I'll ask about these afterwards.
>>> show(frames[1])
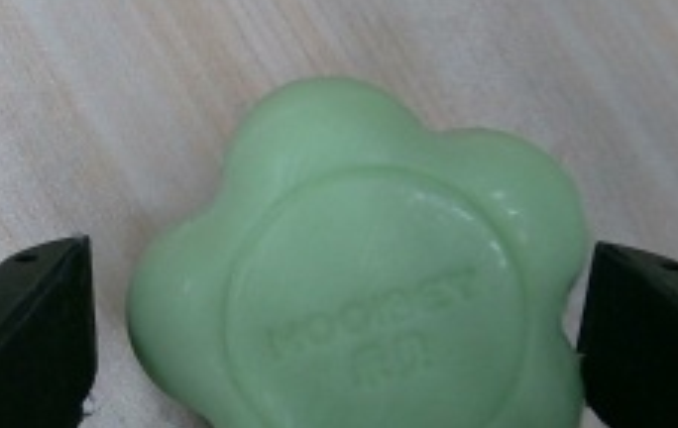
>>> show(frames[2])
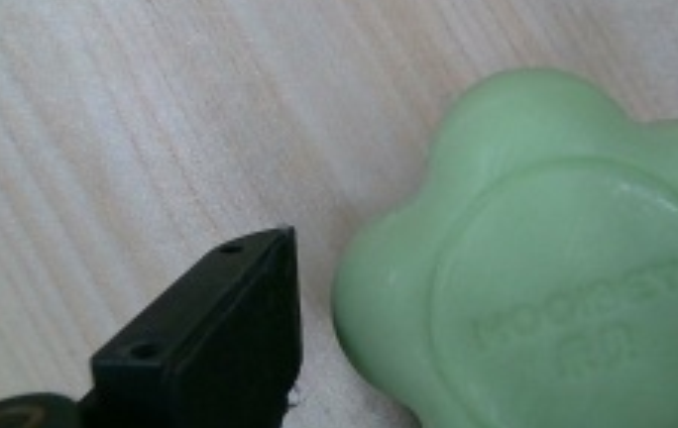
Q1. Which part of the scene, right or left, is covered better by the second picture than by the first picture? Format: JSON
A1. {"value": "left"}

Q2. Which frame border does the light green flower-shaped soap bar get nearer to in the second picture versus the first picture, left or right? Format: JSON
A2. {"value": "right"}

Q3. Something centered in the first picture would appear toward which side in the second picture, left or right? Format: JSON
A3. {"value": "right"}

